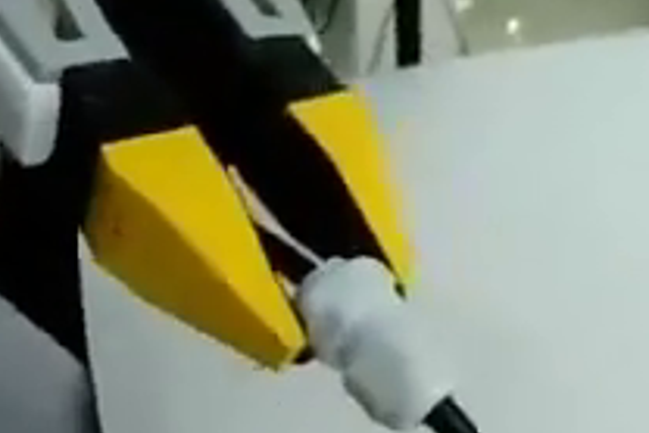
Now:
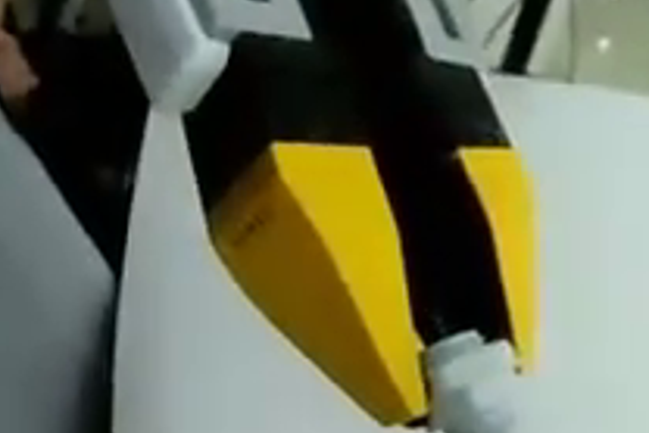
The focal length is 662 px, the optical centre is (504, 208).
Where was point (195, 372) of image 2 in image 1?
[174, 419]
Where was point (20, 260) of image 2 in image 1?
out of view
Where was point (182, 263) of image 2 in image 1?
[138, 328]
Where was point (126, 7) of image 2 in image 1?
out of view
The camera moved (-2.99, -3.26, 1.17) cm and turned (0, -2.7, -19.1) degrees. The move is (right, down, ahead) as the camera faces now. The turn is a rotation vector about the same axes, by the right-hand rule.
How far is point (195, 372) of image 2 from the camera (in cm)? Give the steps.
In image 1: (174, 419)
Lens distortion: too large to triangulate
Depth ≈ 30.5 cm
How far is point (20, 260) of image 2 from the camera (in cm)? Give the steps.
In image 1: out of view, so can't triangulate
Depth ≈ 25.3 cm
